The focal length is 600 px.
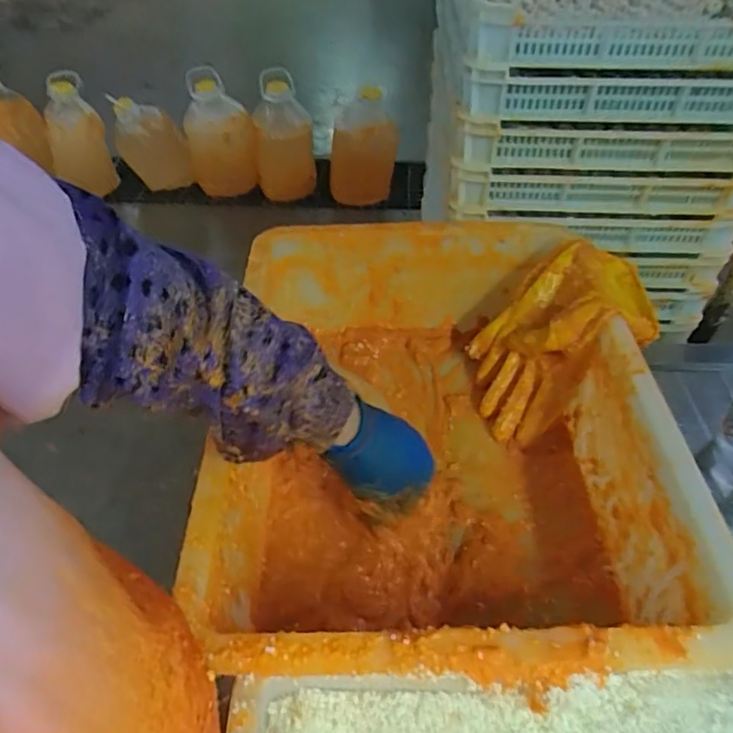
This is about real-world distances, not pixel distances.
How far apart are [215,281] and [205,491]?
171mm

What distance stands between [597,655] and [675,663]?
0.05 m

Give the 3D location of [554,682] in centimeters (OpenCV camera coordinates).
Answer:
(11.8, 20.0, 37.7)

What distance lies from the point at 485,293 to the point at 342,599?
472mm

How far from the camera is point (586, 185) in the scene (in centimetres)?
87.5

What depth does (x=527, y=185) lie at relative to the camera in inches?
34.66

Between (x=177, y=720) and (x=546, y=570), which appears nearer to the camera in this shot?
(x=177, y=720)

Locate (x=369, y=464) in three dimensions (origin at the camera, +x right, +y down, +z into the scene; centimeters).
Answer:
(0.3, 7.7, 47.0)

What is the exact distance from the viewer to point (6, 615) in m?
0.21

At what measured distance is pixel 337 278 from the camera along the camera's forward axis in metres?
0.82

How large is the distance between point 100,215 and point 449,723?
41.1cm

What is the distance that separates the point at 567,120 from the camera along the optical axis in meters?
0.87

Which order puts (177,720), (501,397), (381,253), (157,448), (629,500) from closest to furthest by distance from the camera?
(177,720) → (629,500) → (501,397) → (381,253) → (157,448)

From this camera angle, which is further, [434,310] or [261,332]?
[434,310]

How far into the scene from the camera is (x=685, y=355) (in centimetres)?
89.2

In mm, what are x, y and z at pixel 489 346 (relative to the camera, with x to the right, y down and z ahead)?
(158, -26, 769)

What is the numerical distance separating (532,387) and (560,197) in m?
0.35

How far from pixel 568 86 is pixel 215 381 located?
685mm

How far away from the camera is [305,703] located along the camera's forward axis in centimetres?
39.3

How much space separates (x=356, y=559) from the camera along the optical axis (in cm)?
55.7

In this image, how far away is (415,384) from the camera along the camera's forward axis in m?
0.77

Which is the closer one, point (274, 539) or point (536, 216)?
point (274, 539)

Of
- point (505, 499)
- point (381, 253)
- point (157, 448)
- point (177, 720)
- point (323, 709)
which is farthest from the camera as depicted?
point (157, 448)
